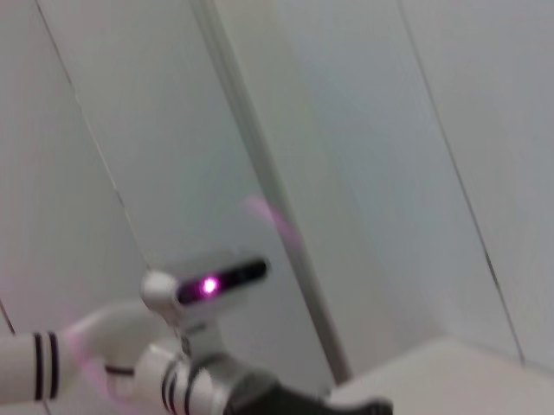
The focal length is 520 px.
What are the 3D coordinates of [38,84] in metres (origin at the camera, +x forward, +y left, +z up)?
(1.152, 0.532, 0.273)

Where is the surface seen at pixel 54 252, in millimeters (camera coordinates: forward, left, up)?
(1196, 518, -98)

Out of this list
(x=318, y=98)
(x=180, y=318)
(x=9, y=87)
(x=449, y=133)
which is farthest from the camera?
(x=9, y=87)

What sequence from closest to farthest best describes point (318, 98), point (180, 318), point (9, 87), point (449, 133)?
point (180, 318) < point (449, 133) < point (318, 98) < point (9, 87)

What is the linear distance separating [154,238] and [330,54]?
0.66 m

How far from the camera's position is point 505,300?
0.66 meters

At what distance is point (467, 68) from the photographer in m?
0.56

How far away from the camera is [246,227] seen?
1.29 m

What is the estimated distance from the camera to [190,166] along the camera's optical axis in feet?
4.09

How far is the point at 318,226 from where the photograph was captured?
1.16 metres

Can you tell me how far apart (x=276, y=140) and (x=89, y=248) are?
49.7 cm

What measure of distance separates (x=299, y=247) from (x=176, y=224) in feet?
1.02

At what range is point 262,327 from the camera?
4.348ft

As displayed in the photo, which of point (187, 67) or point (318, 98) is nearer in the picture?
point (318, 98)

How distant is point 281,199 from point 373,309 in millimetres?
385

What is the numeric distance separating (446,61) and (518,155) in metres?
0.13

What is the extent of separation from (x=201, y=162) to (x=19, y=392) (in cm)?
79.6

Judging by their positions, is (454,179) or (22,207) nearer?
(454,179)

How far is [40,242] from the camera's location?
1.19m

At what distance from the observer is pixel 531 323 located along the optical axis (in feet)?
2.06

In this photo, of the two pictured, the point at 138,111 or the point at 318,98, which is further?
the point at 138,111

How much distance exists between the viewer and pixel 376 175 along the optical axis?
2.719ft

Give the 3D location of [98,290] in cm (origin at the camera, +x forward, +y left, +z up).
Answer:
(122.8, 43.0, -19.0)
